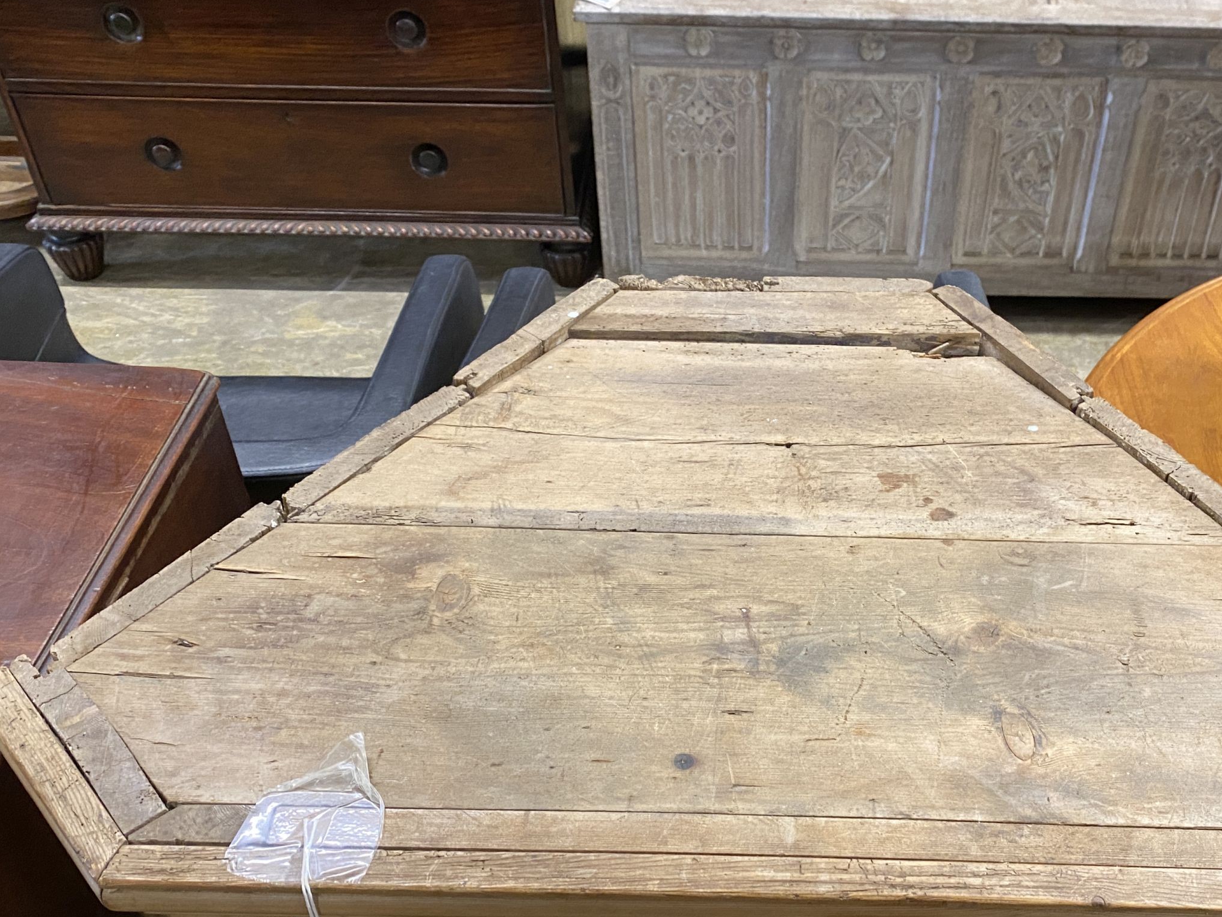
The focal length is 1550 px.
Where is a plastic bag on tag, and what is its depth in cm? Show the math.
Position in the image: (314, 825)
Edge pixels: (238, 875), (370, 783)
Size in the image = √((370 - 238)² + (875 - 783)²) = 161 px
True size ≈ 8.0 cm
Distance = focal length · true size / size in the image = 1550 · 8.0 / 161 = 77.0 cm
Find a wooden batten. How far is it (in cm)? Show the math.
Position in the image: (166, 582)
Edge pixels: (50, 660), (278, 507)
Size in the image = √((278 - 50)² + (660 - 507)²) = 275 px
True size ≈ 16.0 cm
Distance = focal length · true size / size in the image = 1550 · 16.0 / 275 = 90.2 cm
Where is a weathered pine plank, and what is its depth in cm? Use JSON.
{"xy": [777, 676], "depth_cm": 85.2}
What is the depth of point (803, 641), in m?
0.874
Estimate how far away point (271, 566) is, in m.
0.911
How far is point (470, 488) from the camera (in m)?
0.983
